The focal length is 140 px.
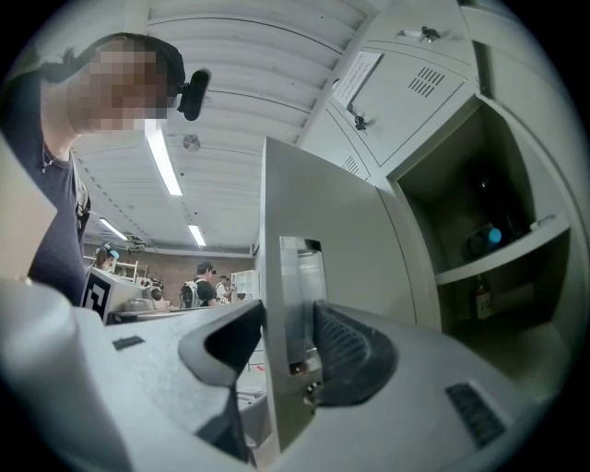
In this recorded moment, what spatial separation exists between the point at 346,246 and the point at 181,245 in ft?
17.07

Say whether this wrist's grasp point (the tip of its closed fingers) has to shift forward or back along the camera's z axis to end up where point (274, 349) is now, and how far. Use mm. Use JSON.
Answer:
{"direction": "back", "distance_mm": 27}

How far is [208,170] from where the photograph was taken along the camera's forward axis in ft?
5.96

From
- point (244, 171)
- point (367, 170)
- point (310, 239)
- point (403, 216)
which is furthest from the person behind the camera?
point (244, 171)

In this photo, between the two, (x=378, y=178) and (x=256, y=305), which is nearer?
(x=256, y=305)

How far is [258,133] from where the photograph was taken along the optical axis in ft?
4.72

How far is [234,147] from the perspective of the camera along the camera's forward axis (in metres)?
1.56

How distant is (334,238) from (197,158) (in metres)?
2.22

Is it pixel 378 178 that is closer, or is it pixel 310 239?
pixel 310 239

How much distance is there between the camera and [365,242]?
0.470ft

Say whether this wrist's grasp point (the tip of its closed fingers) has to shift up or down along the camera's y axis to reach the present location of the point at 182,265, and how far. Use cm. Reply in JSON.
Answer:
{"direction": "down", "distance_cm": 95.6}

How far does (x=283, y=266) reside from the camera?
10.4 cm

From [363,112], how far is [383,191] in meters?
0.24

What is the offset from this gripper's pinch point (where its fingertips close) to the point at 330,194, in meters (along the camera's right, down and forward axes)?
(0.052, -0.095, 0.035)

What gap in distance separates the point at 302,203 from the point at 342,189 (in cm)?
6.3

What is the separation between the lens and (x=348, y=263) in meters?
0.12

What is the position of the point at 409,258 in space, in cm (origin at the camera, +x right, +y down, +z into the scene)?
(20.1, 4.0, 18.6)

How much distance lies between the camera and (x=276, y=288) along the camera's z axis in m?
0.10

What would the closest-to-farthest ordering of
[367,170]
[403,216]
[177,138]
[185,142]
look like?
[403,216] → [367,170] → [185,142] → [177,138]

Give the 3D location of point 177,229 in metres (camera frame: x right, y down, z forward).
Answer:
(-2.967, -0.142, 3.151)

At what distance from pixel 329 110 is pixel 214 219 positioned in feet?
10.65

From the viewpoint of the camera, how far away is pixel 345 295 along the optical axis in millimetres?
113

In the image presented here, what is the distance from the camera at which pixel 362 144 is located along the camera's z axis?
293 millimetres

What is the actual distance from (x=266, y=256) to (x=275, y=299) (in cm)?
3.2

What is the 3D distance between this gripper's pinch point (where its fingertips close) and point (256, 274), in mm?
4046

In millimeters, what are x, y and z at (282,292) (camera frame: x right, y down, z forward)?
(-4, 43, 98)

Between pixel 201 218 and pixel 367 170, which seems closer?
pixel 367 170
